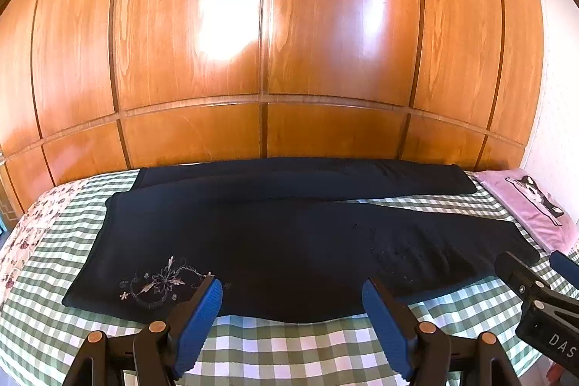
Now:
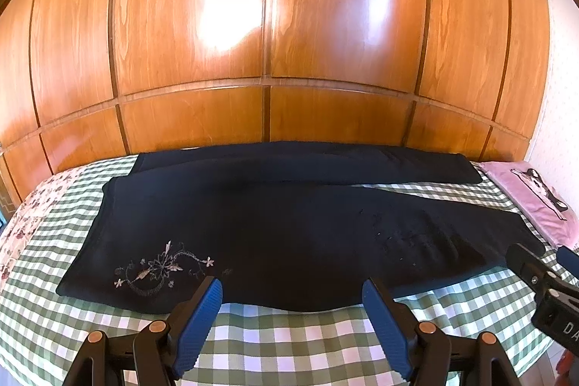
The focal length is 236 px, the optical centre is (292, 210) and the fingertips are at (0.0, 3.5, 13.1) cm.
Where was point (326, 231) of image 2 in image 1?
[321, 246]
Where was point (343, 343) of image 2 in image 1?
[335, 351]
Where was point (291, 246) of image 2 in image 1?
[288, 261]
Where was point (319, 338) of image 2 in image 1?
[313, 347]
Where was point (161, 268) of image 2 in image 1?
[165, 282]
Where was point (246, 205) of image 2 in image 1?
[244, 221]
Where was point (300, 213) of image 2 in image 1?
[296, 228]
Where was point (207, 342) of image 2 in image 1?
[209, 351]
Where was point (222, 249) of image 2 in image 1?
[222, 263]
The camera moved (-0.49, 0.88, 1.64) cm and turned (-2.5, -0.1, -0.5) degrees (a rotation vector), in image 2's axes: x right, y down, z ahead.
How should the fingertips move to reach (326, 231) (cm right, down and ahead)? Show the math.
Same point in image 1: (321, 246)
Lens distortion: small
Corrected for the turn = (321, 246) rotated by (2.5, 0.1, 0.5) degrees = (321, 236)
Parallax in x = 321 - 326 = -5 px, too small to triangulate
Depth: about 31.7 cm
Right of the camera = (x - centre x) * depth / focal length = (326 - 292) * 31.7 / 236 = 4.6 cm
Down from the camera = (y - centre y) * depth / focal length = (231 - 210) * 31.7 / 236 = 2.8 cm
Offset = (right, down, depth) - fingertips = (4.6, 2.8, 31.7) - (0.0, 3.5, 13.1) = (4.6, -0.7, 18.6) cm
Between the fingers? no
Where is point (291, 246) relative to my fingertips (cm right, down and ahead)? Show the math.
Same point in image 1: (288, 261)
Lens distortion: small
Corrected for the turn = (288, 261) rotated by (2.5, 0.1, 0.5) degrees = (288, 250)
Parallax in y = 250 - 246 = 4 px, too small to triangulate
Depth: about 29.6 cm
Right of the camera = (x - centre x) * depth / focal length = (291 - 292) * 29.6 / 236 = -0.1 cm
Down from the camera = (y - centre y) * depth / focal length = (246 - 210) * 29.6 / 236 = 4.5 cm
Offset = (right, down, depth) - fingertips = (-0.1, 4.5, 29.6) - (0.0, 3.5, 13.1) = (-0.1, 1.0, 16.5) cm
Between the fingers? no
